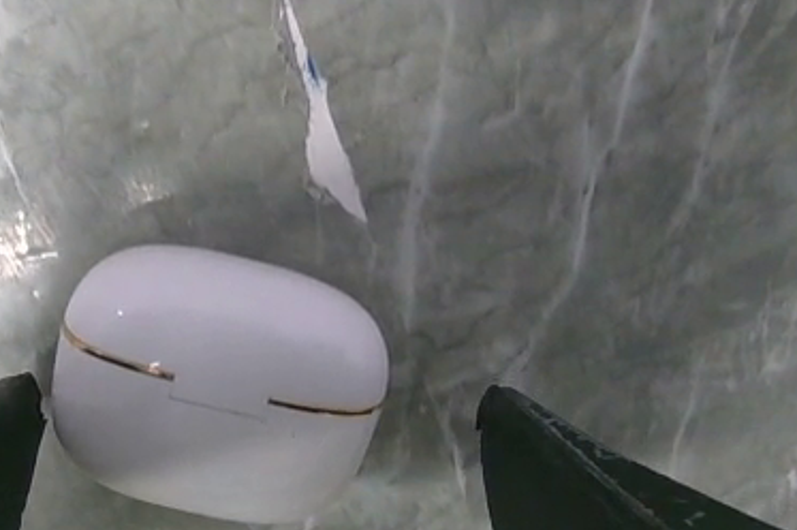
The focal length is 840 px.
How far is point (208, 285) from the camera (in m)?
0.129
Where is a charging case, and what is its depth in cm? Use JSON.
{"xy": [221, 381], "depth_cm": 12.8}
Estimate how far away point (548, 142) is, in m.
0.134
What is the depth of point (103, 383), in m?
0.130
